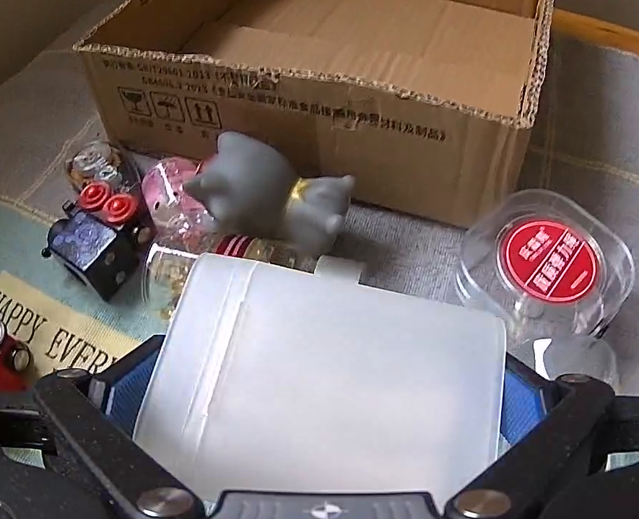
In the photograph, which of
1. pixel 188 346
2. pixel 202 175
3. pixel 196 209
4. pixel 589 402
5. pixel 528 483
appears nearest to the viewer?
pixel 528 483

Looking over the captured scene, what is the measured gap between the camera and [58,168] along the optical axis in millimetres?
324

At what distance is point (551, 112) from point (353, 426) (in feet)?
1.005

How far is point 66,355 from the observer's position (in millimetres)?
244

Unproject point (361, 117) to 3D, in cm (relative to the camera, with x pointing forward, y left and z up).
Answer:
(23.7, -1.9, 6.4)

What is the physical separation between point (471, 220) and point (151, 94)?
184 millimetres

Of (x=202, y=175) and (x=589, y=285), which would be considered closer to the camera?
(x=589, y=285)

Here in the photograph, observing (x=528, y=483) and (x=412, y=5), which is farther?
(x=412, y=5)

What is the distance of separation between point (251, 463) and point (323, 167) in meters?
0.192

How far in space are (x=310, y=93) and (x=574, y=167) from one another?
176 mm

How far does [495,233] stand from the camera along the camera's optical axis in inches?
8.93

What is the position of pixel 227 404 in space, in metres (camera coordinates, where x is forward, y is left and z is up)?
(0.106, 0.019, -0.030)

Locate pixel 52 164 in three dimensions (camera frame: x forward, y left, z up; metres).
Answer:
(0.327, 0.180, 0.061)

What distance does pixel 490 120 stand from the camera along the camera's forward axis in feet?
0.693

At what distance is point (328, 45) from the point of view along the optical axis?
36.0cm

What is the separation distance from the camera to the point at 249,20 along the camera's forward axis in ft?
1.272

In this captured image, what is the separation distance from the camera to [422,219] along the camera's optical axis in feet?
0.921

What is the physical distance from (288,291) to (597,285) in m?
0.152

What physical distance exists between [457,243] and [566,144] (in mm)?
118

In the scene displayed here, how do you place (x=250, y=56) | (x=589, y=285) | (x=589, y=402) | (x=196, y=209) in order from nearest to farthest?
(x=589, y=402) → (x=589, y=285) → (x=196, y=209) → (x=250, y=56)

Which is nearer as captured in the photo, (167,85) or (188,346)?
(188,346)

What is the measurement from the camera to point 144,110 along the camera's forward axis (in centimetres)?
29.0

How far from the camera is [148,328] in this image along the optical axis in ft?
0.827
